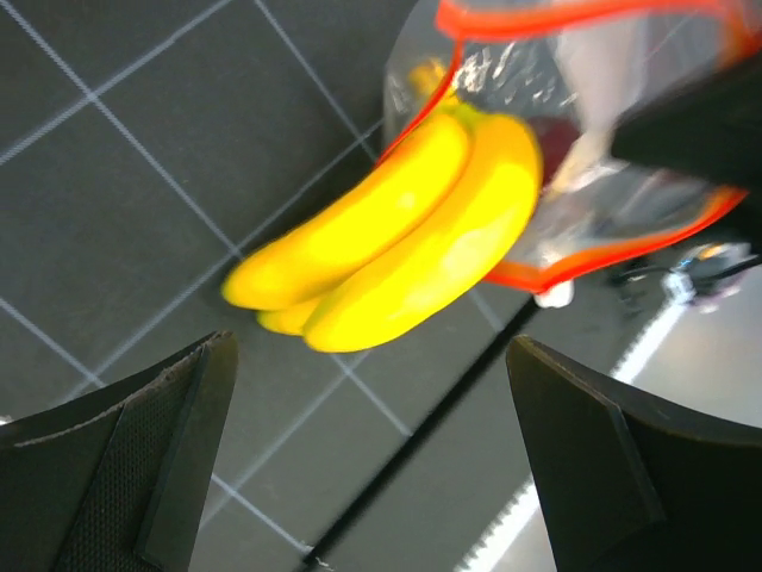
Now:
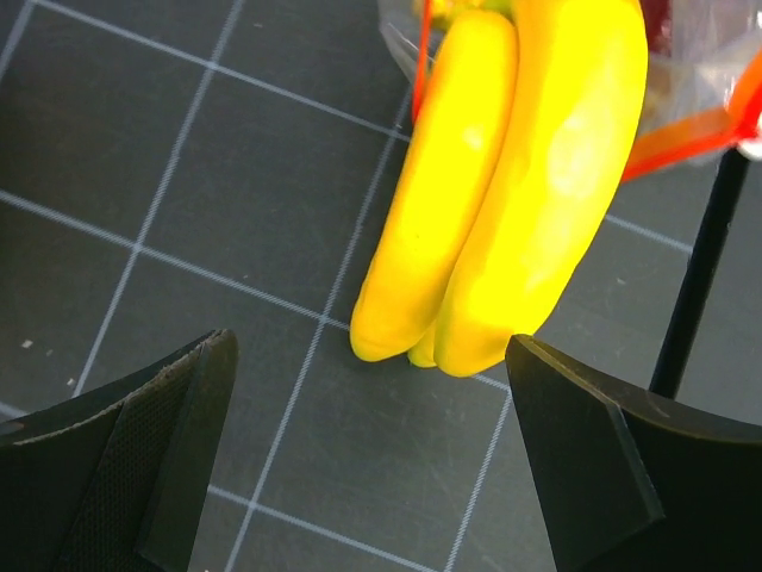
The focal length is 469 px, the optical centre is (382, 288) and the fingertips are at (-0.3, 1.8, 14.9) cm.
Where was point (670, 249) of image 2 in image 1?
[489, 323]
